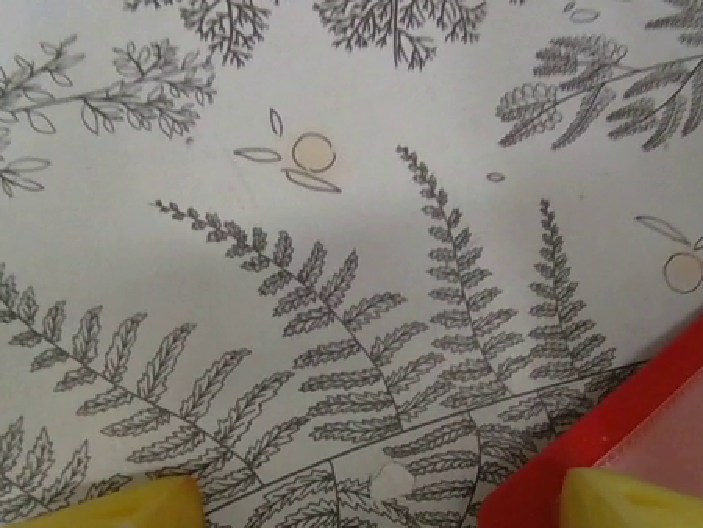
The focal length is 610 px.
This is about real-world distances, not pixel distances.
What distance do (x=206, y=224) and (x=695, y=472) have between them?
0.315ft

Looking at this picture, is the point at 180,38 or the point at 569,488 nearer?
the point at 569,488

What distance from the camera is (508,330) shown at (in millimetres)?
108

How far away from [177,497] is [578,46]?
108 mm

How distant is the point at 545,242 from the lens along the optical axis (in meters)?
0.111

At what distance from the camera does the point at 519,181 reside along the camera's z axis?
11.3 cm

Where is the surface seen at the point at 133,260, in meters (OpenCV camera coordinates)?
(-0.036, -0.001, 0.102)

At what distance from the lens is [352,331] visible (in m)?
0.104

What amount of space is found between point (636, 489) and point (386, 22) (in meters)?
0.089

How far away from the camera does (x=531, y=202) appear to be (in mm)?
112

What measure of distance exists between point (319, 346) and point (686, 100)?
88mm

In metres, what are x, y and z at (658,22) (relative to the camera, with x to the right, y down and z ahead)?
(0.063, -0.049, 0.123)

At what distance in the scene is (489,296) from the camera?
0.108 metres

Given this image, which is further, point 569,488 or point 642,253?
point 642,253

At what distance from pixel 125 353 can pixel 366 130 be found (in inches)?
2.22

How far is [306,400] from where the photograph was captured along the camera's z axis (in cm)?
10.1

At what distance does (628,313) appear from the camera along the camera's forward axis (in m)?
0.111

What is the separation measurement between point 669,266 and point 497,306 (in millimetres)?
36

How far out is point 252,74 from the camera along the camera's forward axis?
110 millimetres

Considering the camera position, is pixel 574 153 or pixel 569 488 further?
pixel 574 153

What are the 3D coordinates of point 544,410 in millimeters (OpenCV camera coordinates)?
(34, 26, 106)
